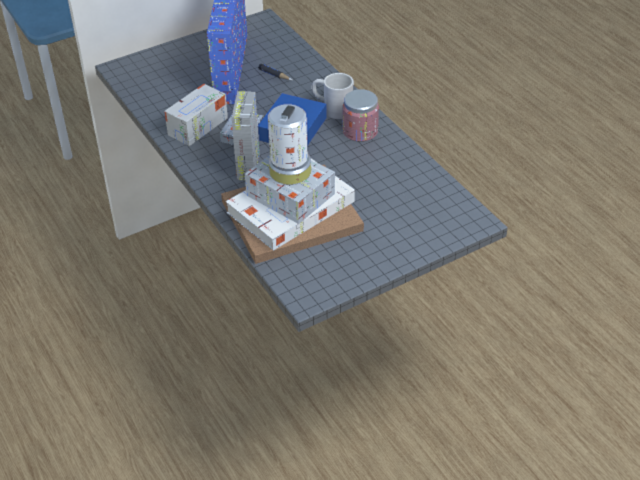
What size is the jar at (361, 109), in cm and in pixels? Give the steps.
True size ≈ 11.7 cm
Opposite edges: (361, 89), (361, 141)
Size in the image = 141 − 89 = 52 px
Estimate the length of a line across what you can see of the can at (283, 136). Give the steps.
True size ≈ 7.2 cm
Opposite edges: (269, 136), (306, 136)
Size in the image = 306 − 269 = 37 px
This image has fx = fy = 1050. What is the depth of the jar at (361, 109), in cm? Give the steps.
Depth = focal length × true size ÷ size in the image = 1050 × 11.7 ÷ 52 = 236.2 cm
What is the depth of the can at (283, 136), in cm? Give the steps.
Depth = focal length × true size ÷ size in the image = 1050 × 7.2 ÷ 37 = 204.3 cm
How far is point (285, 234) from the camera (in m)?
2.108
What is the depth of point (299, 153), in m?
2.070
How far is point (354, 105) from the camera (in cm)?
233.9
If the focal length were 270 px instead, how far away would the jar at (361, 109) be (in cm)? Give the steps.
Depth = focal length × true size ÷ size in the image = 270 × 11.7 ÷ 52 = 60.8 cm
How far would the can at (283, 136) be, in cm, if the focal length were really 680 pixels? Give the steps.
Depth = focal length × true size ÷ size in the image = 680 × 7.2 ÷ 37 = 132.3 cm
